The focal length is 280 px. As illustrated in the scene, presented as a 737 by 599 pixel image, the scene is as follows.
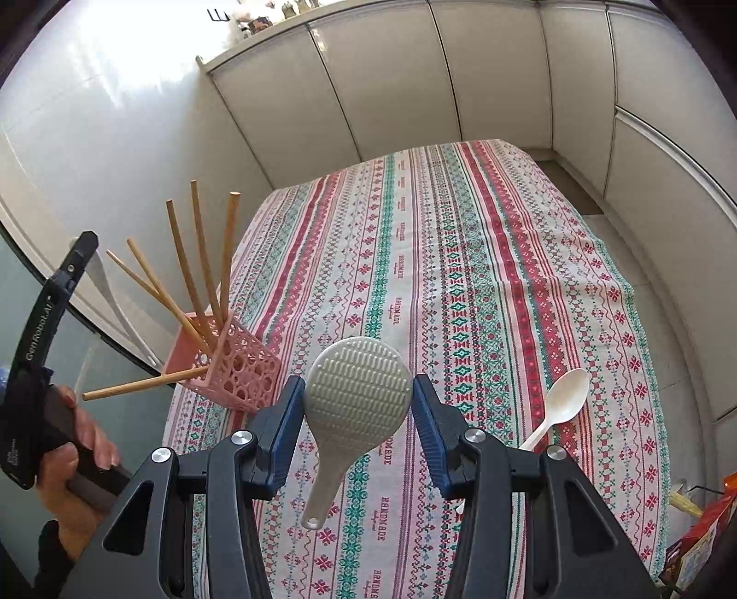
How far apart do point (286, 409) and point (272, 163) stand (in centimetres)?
117.0

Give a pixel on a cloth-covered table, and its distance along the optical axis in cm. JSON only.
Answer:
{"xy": [461, 258], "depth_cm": 33.4}

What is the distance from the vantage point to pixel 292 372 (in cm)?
30.6

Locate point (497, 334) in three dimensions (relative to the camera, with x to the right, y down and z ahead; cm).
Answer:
(13.7, 2.3, 25.8)

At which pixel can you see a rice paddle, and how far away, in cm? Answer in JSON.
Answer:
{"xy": [355, 406], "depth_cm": 10.9}

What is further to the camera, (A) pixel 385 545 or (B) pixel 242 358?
(B) pixel 242 358

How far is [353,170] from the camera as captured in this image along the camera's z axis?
1.819 feet

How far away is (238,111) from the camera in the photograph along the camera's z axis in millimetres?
803

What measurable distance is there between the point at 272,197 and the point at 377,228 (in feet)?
1.090

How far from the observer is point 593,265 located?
0.259 meters

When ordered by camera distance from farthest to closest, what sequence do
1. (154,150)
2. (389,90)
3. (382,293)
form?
(389,90), (154,150), (382,293)

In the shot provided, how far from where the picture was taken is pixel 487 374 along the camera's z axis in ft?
0.784

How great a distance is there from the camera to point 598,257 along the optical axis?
26.1cm

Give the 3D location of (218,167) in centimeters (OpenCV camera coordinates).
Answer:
(-47.1, -47.9, 76.7)

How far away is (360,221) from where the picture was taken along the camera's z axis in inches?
17.19

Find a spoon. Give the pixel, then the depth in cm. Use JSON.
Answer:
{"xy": [560, 406], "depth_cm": 18.8}

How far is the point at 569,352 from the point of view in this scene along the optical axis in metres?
0.218

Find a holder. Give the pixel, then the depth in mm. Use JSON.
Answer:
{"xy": [235, 364], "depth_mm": 252}

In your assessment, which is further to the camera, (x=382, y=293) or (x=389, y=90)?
(x=389, y=90)

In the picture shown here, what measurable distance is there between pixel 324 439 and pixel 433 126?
42.32 inches

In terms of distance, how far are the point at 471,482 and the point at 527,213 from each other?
1.278 feet
